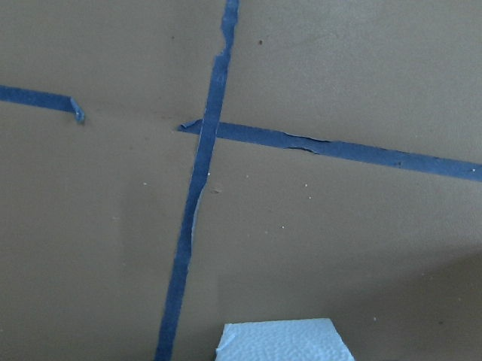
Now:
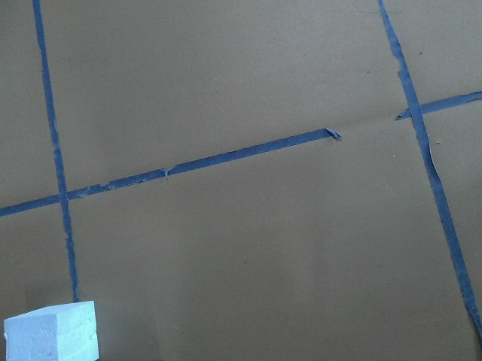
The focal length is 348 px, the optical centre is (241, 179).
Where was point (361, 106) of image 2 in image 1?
[136, 86]
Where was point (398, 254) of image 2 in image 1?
[80, 334]
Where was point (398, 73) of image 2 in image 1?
[214, 59]
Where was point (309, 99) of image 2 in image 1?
[70, 43]
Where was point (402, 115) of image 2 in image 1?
[187, 126]
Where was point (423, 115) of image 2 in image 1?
[217, 140]
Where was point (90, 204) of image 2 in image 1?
out of view
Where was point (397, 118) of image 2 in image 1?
[178, 128]
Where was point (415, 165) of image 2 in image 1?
[168, 211]
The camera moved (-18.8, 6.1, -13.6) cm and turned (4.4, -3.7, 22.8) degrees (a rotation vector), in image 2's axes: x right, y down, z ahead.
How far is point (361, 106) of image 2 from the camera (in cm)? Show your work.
Same point in image 1: (136, 86)
Lens distortion: small
Without the rotation = (136, 86) rotated by (-4.4, 3.7, -22.8) degrees = (139, 157)
Disparity in x = 139 - 361 = -222 px
Pixels from centre = 139 - 241 = -102 px
Depth = (focal length * move right - pixels from centre * move ahead) / disparity = (348 * (-18.8) - (-102) * (-13.6)) / (-222) = (-6542.4 - 1387.2) / (-222) = -7929.6 / (-222) = 35.7 cm
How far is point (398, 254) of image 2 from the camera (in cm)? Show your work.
Same point in image 1: (80, 334)
Lens distortion: small
Without the rotation = (80, 334) rotated by (-4.4, 3.7, -22.8) degrees = (178, 411)
Disparity in x = 178 - 398 = -220 px
Pixels from centre = 178 - 241 = -63 px
Depth = (focal length * move right - pixels from centre * move ahead) / disparity = (348 * (-18.8) - (-63) * (-13.6)) / (-220) = (-6542.4 - 856.8) / (-220) = -7399.2 / (-220) = 33.6 cm
